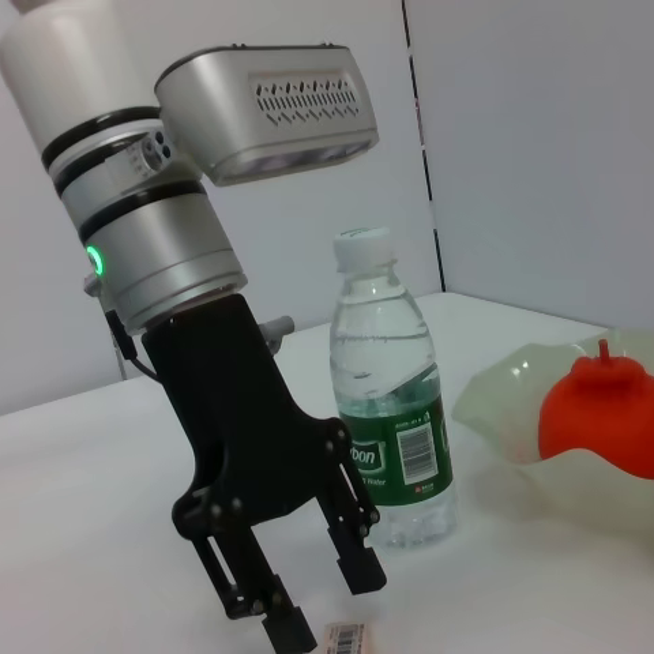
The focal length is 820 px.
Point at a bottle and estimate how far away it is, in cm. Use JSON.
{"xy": [384, 368], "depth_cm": 43.6}
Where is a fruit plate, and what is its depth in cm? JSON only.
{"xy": [499, 402], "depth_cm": 54.1}
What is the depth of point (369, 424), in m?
0.441
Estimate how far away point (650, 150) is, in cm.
68.2
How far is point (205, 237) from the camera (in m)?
0.319
